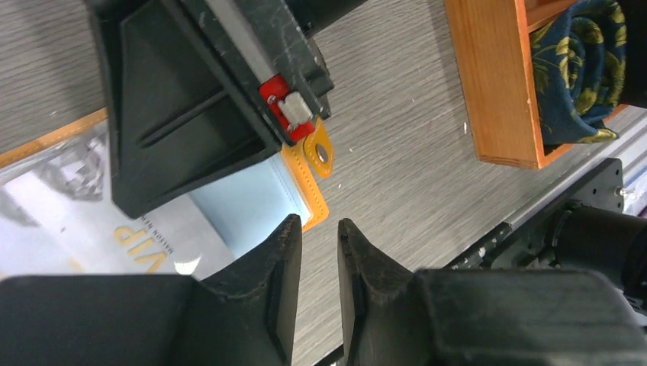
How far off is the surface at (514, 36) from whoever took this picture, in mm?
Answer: Roughly 187 mm.
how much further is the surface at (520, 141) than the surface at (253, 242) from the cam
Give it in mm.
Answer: 45 mm more distance.
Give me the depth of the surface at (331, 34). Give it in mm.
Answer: I'd estimate 187 mm.
